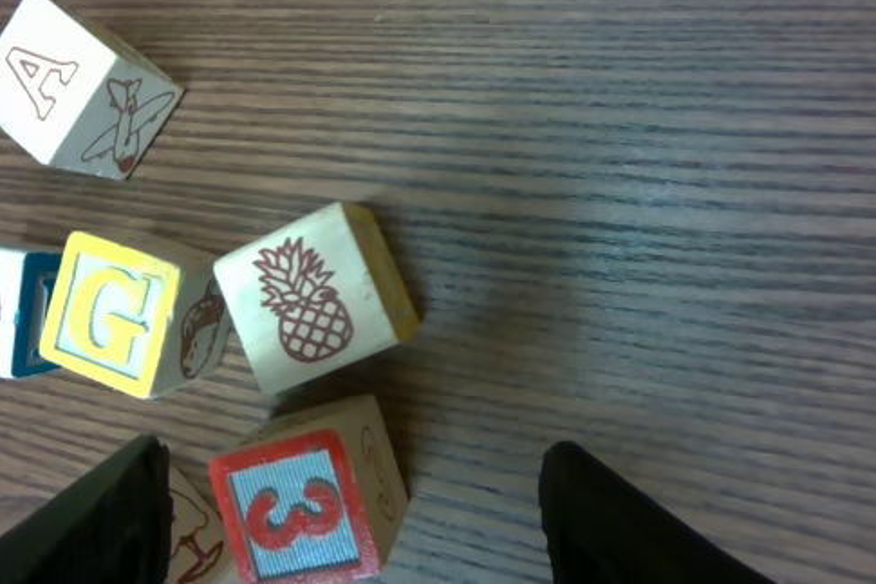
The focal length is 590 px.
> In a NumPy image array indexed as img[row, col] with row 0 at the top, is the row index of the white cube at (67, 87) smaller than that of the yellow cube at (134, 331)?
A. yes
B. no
A
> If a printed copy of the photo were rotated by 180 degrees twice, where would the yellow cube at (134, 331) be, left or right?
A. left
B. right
A
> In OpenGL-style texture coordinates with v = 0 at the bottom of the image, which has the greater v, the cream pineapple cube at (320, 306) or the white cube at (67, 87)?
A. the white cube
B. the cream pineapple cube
A
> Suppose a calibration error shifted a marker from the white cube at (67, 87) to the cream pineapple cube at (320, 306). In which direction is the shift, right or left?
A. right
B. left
A
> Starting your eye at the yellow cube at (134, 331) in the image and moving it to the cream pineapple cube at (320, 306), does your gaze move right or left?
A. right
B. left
A
